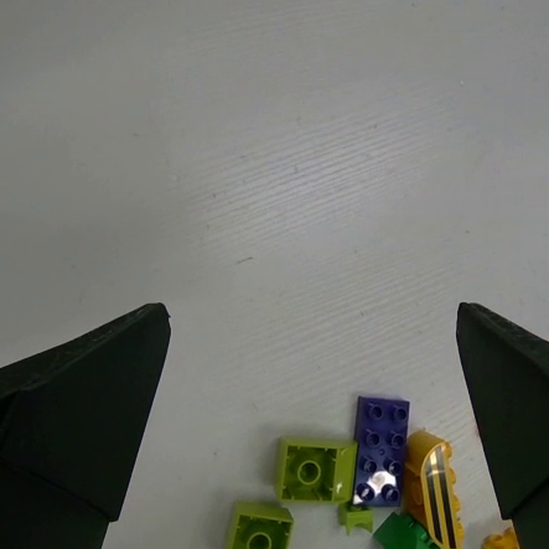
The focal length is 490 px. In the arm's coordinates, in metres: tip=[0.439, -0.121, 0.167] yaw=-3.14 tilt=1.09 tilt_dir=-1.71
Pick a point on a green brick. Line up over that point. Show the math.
Green brick: at (315, 467)
Going straight down, the gripper lands at: (256, 331)
Error right in the image: about 0.033 m
Error up in the image: about -0.077 m
Image right, in the arm's axes = (cos(yaw), sin(yaw)) = (cos(-3.14), sin(-3.14)) = (-1.000, -0.002)
Image up, in the arm's axes = (-sin(yaw), cos(yaw)) = (0.002, -1.000)
Move = error right * image right + error up * image up = 0.033 * (-1.000, -0.002) + (-0.077) * (0.002, -1.000) = (-0.033, 0.077) m
New position = tip + move = (0.439, -0.121) + (-0.033, 0.077) = (0.406, -0.044) m
Length of the move = sqrt((-0.033)^2 + 0.077^2) = 0.084 m
Lined up before moving (within 0.02 m)? 0.084 >= 0.02, so no
